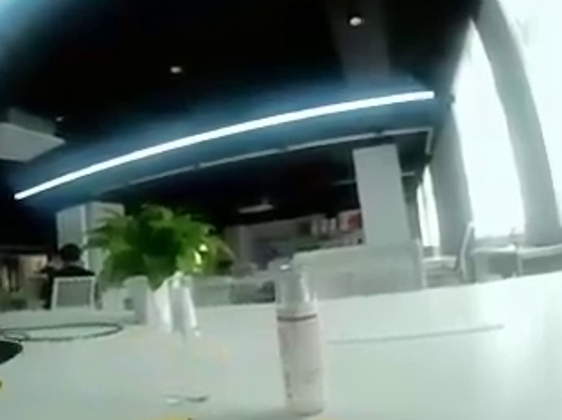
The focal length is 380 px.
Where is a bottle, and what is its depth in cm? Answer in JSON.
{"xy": [297, 311], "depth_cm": 29.4}
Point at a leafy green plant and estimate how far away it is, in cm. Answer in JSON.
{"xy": [153, 241], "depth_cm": 91.3}
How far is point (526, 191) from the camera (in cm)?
208.0
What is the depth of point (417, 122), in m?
4.302
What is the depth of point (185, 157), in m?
4.445
